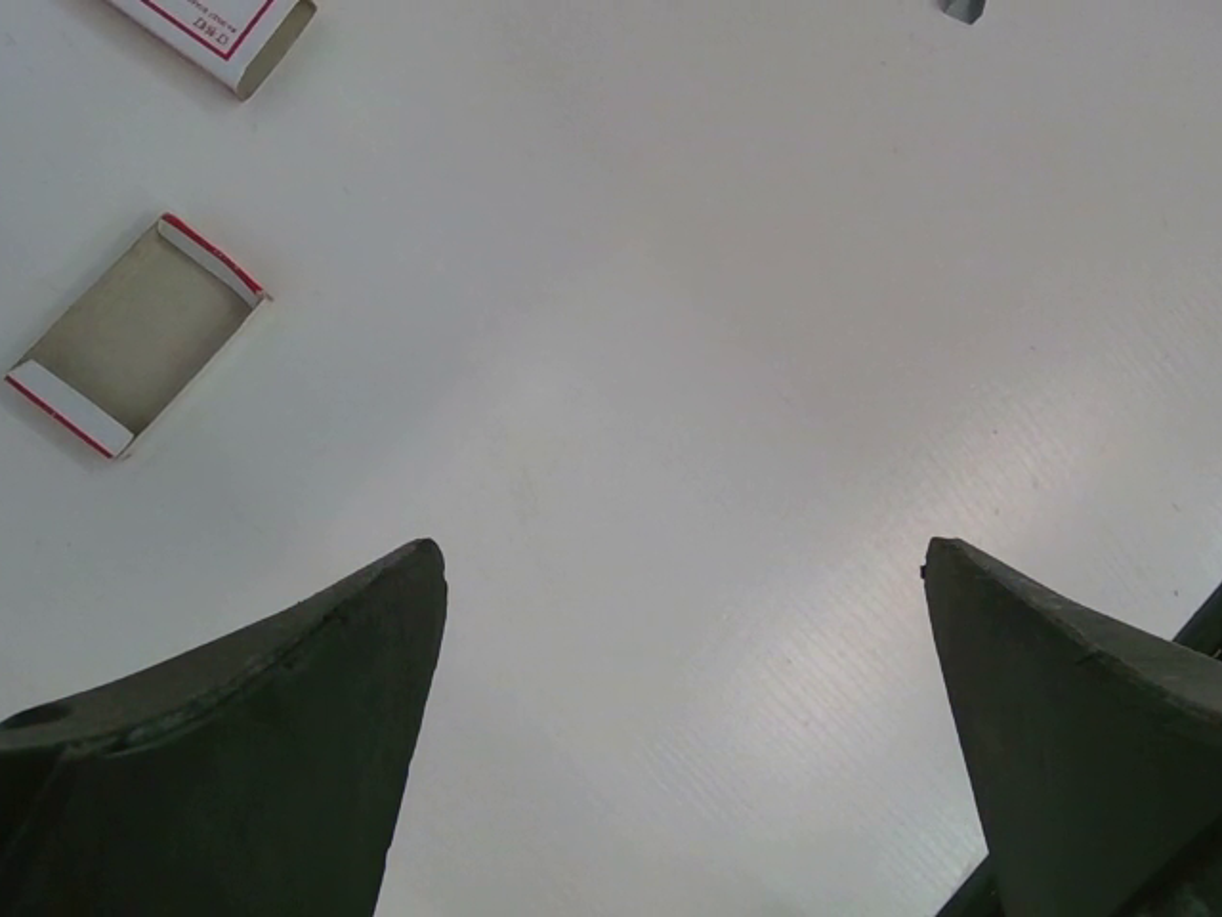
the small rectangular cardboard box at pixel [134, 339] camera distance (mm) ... 254
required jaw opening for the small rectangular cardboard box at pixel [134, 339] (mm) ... 40
